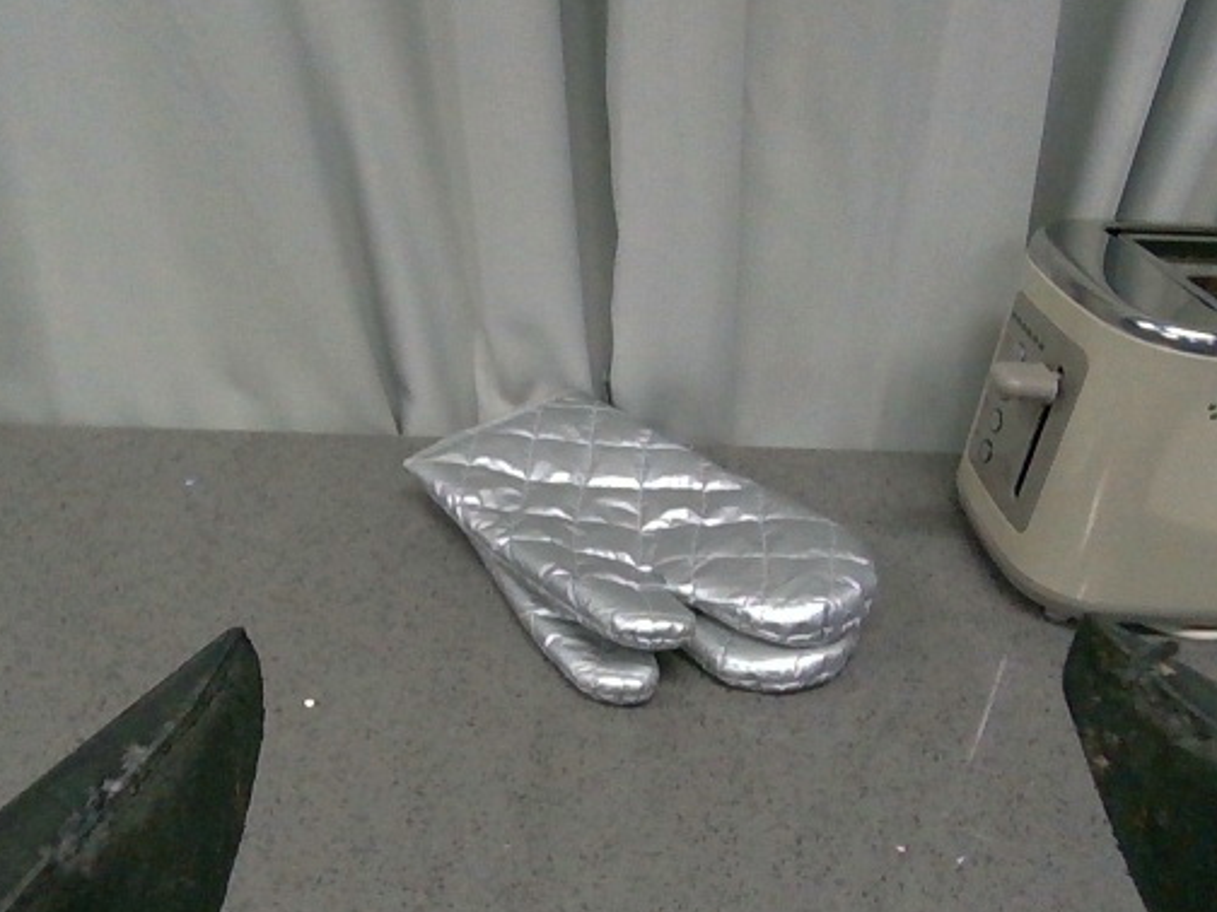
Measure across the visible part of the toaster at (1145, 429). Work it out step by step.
Actual size ≈ 22.4 cm
Opposite edges: (1145, 228), (1145, 621)
Size in the image = 621 − 228 = 393 px
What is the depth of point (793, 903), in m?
0.38
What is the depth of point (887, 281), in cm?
61.9
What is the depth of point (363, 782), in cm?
42.9
